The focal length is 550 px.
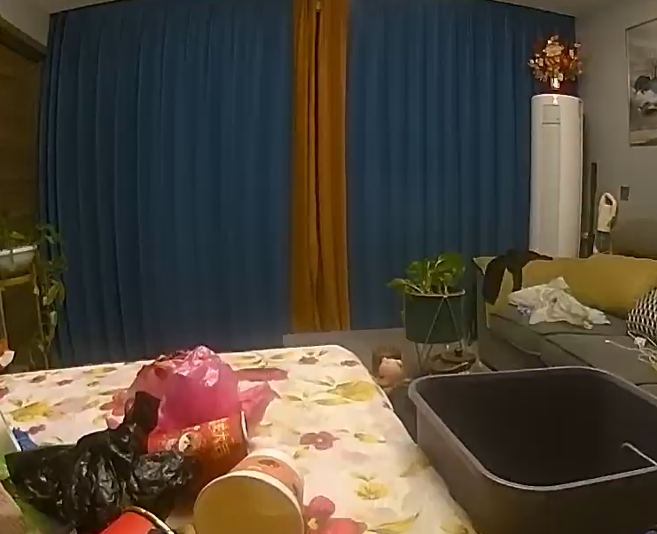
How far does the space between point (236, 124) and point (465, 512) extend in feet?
10.77

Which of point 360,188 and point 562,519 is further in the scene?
point 360,188

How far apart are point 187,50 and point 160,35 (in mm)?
230

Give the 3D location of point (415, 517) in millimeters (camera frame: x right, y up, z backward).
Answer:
(62, -183, -369)

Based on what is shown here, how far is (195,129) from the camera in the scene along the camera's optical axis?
11.022ft

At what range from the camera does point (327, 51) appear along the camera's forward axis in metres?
3.41

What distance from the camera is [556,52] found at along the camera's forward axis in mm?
3292

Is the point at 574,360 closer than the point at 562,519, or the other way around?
the point at 562,519

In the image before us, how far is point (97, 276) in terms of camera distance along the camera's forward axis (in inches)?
131.79

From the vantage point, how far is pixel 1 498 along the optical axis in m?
0.32

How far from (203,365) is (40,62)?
143.20 inches

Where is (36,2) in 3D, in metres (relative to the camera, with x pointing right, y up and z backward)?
(-1.909, 1.810, -2.902)

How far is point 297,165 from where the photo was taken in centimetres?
344.7

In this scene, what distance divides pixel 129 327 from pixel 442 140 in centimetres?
235.1

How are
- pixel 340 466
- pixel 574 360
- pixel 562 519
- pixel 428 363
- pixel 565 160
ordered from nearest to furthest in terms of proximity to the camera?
pixel 562 519 → pixel 340 466 → pixel 428 363 → pixel 574 360 → pixel 565 160

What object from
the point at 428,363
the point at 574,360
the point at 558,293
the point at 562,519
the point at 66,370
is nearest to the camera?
the point at 562,519

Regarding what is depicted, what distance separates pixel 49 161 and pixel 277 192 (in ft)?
5.10

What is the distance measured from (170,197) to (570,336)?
2.47 m

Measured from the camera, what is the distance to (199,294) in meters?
3.43

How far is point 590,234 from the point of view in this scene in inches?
134.51

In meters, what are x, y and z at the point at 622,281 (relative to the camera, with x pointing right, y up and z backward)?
(1.471, -0.022, -2.490)

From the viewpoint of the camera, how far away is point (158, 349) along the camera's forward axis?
134.81 inches
